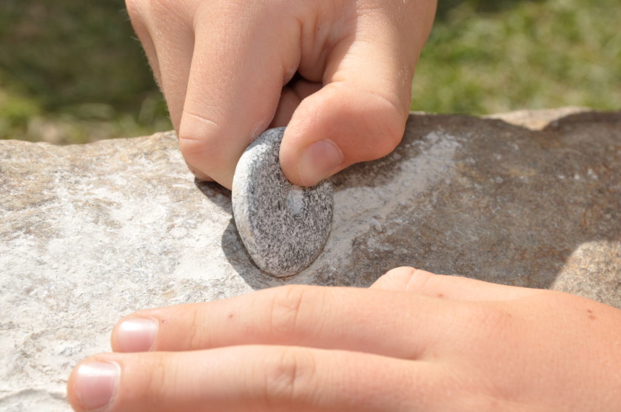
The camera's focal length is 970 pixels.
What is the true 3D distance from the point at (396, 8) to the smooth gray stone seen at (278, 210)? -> 0.072 metres
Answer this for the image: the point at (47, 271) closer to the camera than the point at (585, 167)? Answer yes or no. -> yes
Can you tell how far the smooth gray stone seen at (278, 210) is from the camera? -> 0.268 metres
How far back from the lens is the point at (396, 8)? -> 0.288 metres
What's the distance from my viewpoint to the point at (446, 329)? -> 0.236 metres
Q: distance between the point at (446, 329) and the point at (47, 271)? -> 0.108 metres
